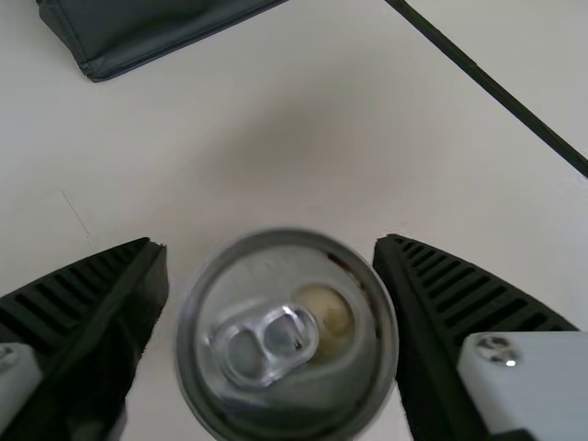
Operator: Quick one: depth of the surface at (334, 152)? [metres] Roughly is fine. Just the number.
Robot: 0.28
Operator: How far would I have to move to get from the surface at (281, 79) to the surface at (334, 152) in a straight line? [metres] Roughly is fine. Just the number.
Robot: 0.08
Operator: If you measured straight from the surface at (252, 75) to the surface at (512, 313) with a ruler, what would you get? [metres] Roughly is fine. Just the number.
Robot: 0.27
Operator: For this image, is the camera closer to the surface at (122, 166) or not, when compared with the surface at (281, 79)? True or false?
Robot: true
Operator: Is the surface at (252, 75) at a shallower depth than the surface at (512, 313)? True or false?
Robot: false
